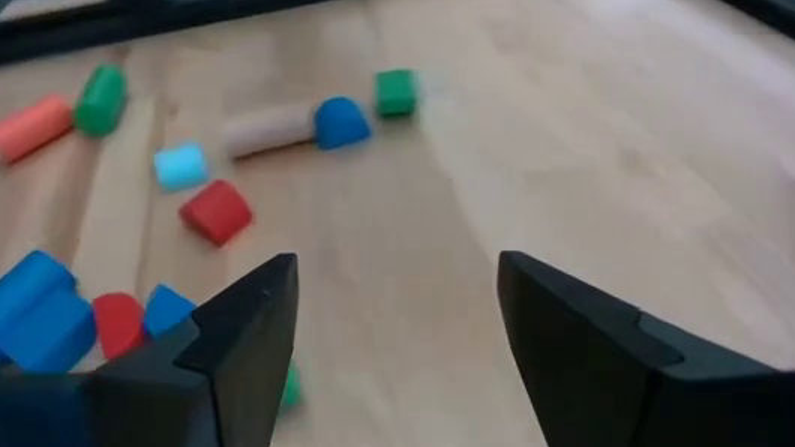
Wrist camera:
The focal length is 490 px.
Query: Depth to the red block @ 218,210, please. Tell me briefly.
Result: 28.6cm or so.
Query: Can you tell whether the red block @ 218,210 is broader than 2cm?
Result: yes
